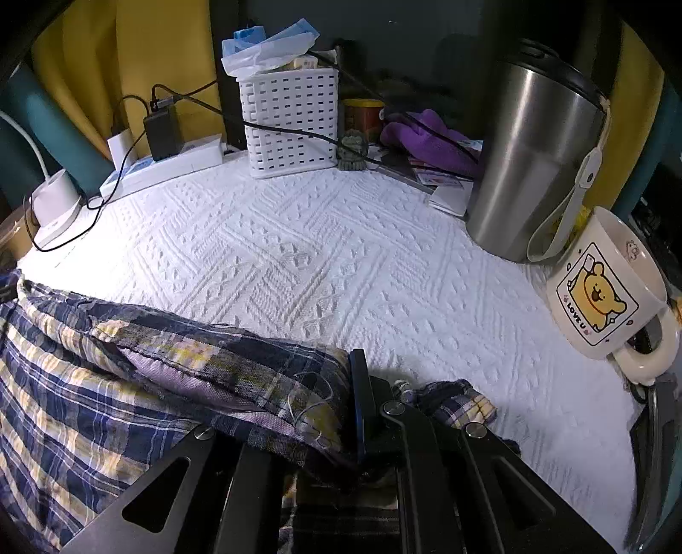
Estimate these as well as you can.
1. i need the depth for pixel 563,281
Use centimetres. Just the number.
14.3
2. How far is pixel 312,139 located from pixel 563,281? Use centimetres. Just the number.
25.9
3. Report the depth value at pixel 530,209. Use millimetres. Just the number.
143
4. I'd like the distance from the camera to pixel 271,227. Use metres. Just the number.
0.193
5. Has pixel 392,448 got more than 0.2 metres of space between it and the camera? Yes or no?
no
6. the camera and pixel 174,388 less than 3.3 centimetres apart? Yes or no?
no
